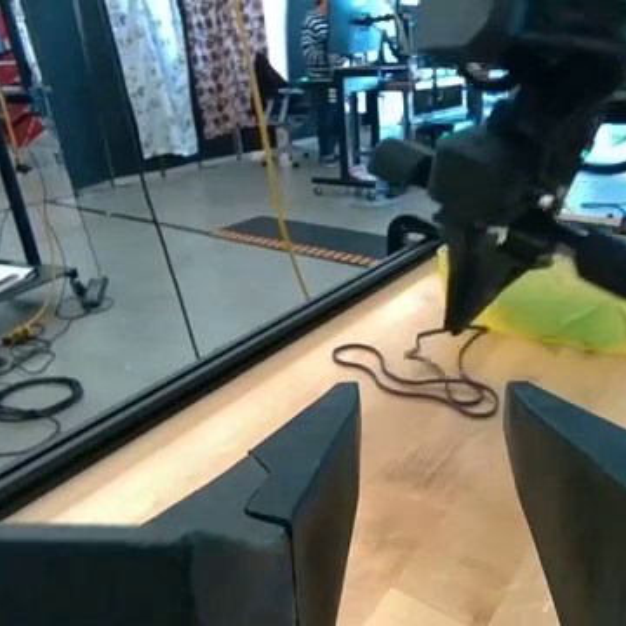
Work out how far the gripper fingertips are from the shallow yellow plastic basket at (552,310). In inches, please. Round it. Around 15 inches.
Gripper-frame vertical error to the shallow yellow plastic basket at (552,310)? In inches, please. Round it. 4 inches down.
